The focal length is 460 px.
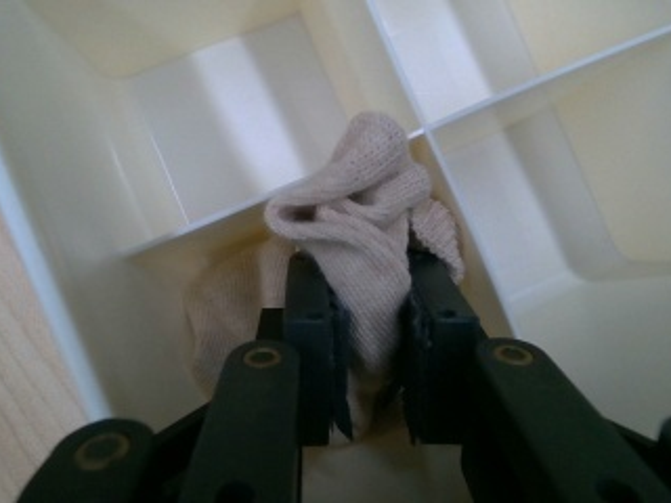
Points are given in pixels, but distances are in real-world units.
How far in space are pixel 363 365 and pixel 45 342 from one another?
101 millimetres

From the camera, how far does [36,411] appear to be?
12.8cm

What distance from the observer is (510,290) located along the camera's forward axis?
144mm

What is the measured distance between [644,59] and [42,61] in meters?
0.136

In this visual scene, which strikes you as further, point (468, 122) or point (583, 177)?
point (583, 177)

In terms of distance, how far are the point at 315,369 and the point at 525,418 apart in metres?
0.031

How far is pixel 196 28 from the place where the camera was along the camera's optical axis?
12.4 cm

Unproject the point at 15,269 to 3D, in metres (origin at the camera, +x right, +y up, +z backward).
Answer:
(-0.094, -0.005, -0.129)

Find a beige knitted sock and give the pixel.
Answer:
(359, 225)

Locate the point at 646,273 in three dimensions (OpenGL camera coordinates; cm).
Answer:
(9.5, -0.7, -14.1)

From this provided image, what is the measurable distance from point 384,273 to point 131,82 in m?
0.102

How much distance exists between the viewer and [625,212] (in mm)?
139

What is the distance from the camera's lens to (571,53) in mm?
135

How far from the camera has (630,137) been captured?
0.415 feet

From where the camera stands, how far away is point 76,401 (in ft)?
0.426

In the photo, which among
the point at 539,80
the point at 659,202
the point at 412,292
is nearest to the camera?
the point at 412,292

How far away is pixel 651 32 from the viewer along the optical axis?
10.4cm

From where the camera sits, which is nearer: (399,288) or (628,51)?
(399,288)

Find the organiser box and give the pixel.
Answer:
(55, 302)
